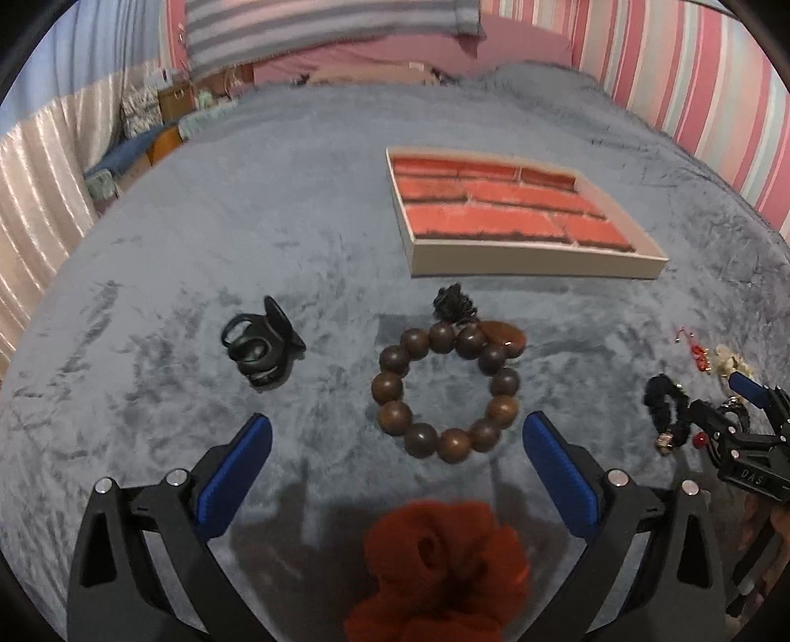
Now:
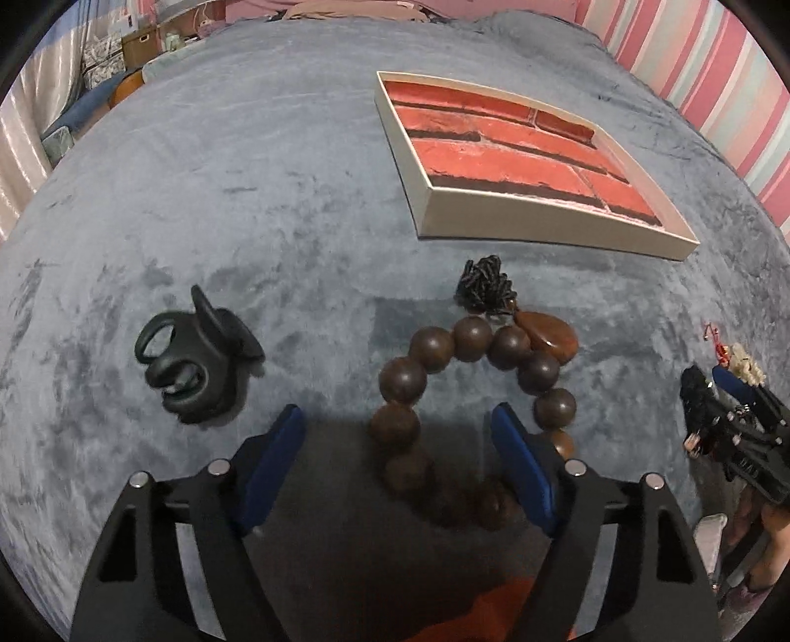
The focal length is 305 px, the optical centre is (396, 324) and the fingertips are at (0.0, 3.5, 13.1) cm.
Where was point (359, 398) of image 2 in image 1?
[366, 372]
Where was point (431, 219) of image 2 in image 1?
[417, 263]
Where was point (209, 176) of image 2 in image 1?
[262, 233]
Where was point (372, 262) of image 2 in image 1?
[379, 293]
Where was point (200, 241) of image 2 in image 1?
[260, 278]
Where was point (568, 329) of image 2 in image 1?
[518, 332]
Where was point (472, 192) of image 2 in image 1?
[446, 243]
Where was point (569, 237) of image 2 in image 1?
[533, 269]
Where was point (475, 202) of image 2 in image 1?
[448, 250]
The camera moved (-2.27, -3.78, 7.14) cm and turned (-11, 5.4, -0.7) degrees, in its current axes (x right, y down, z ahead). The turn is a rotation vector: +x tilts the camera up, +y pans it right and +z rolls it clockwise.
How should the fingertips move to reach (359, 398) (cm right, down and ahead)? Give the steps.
In image 1: (366, 372)
Lens distortion: small
Without the rotation = (366, 372) rotated by (11, -5.4, 0.7) degrees = (337, 313)
Shift in y = 313 − 398 = -85 px
Pixels from centre = 313 − 324 = -11 px
Depth = (focal length × move down − pixels from centre × move ahead) ÷ shift = (305 × (-3.78) − (-11) × 7.14) ÷ (-85) = (-1152.9 − (-78.54)) ÷ (-85) = -1074.36 ÷ (-85) = 12.6 cm
Right of the camera ≈ -1.6 cm
Down from the camera ≈ 3.2 cm
From the fingertips = (right, down, depth) − fingertips = (-1.6, 3.2, 12.6) − (0.0, 3.5, 13.1) = (-1.6, -0.3, -0.5) cm
Between the fingers? yes
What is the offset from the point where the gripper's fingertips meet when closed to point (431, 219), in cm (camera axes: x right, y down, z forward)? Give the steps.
In image 1: (417, 263)
Lens distortion: small
Without the rotation = (417, 263) rotated by (11, -5.4, 0.7) degrees = (390, 199)
Shift in x = 390 − 431 = -41 px
Pixels from centre = 390 − 396 = -6 px
Depth = (focal length × move right − pixels from centre × move ahead) ÷ shift = (305 × (-2.27) − (-6) × 7.14) ÷ (-41) = (-692.35 − (-42.84)) ÷ (-41) = -649.51 ÷ (-41) = 15.8 cm
Right of the camera ≈ 1.9 cm
Down from the camera ≈ -5.7 cm
From the fingertips = (right, down, depth) − fingertips = (1.9, -5.7, 15.8) − (0.0, 3.5, 13.1) = (1.9, -9.2, 2.7) cm
Between the fingers? no
